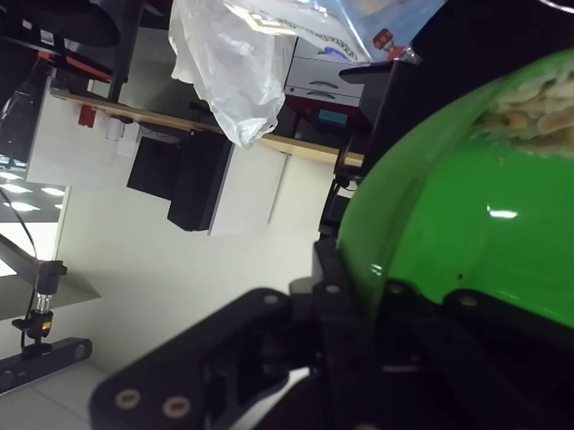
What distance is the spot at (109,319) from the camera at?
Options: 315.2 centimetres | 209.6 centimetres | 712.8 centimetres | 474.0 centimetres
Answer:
315.2 centimetres
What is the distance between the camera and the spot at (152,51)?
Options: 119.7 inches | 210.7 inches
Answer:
119.7 inches
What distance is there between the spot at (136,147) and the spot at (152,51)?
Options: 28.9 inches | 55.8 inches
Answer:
28.9 inches
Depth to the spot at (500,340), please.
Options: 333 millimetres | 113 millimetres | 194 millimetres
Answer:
113 millimetres
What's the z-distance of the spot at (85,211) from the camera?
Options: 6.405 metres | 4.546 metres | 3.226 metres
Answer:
3.226 metres
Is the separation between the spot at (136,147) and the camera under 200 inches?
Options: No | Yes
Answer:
Yes
